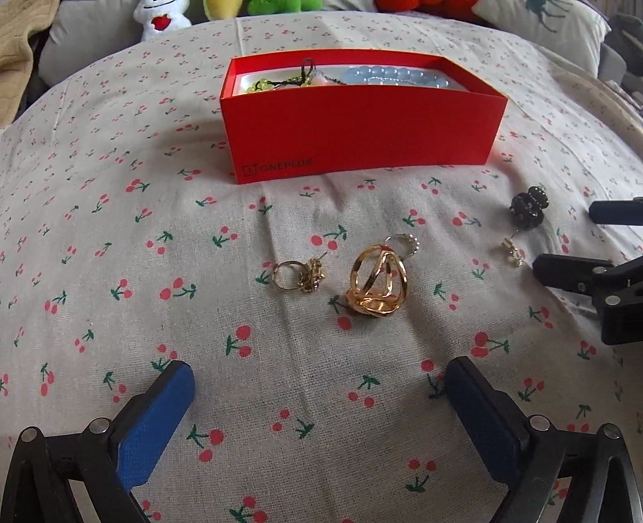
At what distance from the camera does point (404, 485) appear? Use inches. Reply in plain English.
The estimated depth of point (404, 485) from the camera is 2.9 inches.
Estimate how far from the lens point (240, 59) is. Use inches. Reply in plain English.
In camera coordinates, point (240, 59) has a depth of 6.8 inches.
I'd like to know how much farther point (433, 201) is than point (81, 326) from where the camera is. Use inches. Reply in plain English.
Seen from the camera, point (433, 201) lies further off than point (81, 326) by about 1.9 inches.
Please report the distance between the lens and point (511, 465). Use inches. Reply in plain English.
Point (511, 465) lies at roughly 2.0 inches from the camera.
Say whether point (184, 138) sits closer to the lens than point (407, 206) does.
No
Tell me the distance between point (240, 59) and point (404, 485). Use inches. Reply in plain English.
The vector from point (240, 59) to point (404, 485) has a length of 10.4 inches.
